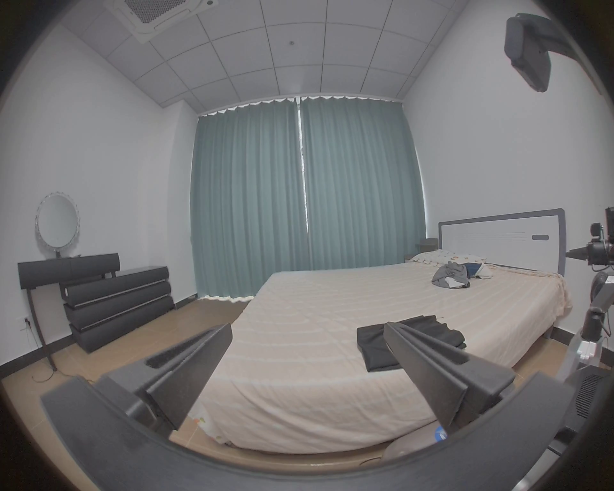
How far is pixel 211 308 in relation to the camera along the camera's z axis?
69.35 inches

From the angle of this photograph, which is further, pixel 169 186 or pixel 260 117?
pixel 260 117

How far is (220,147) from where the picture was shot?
2.037m

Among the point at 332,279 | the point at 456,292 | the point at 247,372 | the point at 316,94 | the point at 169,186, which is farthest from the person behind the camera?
the point at 316,94

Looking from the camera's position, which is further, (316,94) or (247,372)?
(316,94)

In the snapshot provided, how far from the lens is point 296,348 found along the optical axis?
0.457m

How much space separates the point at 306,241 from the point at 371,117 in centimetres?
208.1

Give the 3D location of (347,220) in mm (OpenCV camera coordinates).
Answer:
(525, -322, 2048)

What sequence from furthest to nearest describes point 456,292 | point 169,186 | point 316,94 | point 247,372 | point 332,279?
point 316,94
point 169,186
point 332,279
point 456,292
point 247,372

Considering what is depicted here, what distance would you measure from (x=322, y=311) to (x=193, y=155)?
277.5cm

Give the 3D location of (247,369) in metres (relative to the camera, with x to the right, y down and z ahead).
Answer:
(-0.153, 0.327, 0.364)

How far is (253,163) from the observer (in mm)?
2039

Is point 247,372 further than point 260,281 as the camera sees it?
No

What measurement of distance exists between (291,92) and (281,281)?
259.7 centimetres

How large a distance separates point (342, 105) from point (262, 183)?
1.699m

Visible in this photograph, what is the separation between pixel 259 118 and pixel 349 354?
2.810 m

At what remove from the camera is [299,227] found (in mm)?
2060

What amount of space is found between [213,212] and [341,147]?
194.1cm

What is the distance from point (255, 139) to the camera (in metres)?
2.027

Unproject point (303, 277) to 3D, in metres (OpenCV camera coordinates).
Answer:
(-0.021, 0.284, 1.443)

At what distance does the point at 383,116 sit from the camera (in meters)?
1.974

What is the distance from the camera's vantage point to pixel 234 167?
2044 mm

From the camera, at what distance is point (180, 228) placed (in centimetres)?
186.3
